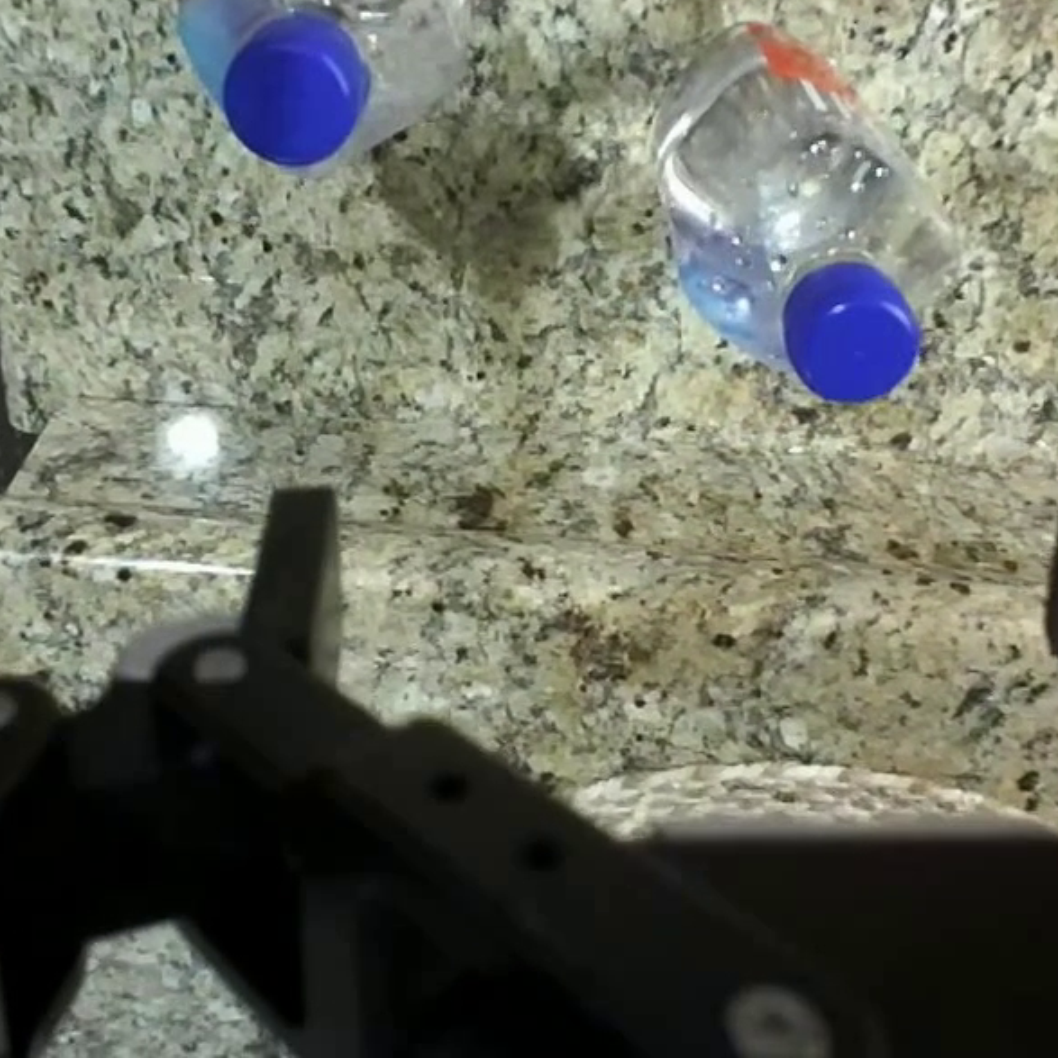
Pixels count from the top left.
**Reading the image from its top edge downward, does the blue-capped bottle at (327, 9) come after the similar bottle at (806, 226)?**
no

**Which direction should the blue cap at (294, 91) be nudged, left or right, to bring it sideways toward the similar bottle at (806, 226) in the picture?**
right

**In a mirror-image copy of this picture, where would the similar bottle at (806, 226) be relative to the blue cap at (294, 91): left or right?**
left

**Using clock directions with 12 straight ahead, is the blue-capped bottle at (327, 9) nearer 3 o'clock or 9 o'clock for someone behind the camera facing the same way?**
9 o'clock

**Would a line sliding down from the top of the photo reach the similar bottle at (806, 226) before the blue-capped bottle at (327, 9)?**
no

